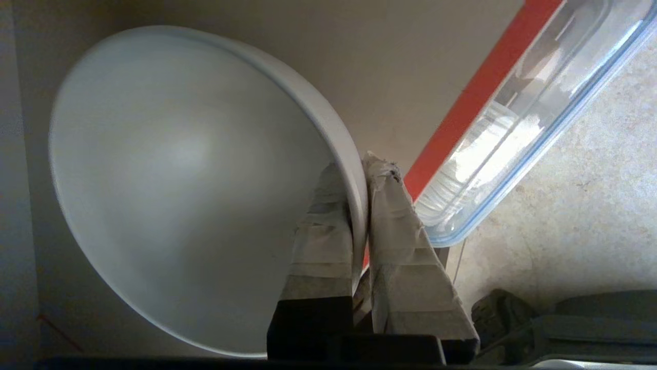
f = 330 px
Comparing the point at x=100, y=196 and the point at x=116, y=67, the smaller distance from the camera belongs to the point at x=116, y=67.
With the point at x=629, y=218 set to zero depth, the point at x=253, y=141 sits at -380 mm.
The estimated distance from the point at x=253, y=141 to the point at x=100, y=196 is 66 mm.
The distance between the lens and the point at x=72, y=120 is 114 mm.
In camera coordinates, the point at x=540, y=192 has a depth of 565 mm.
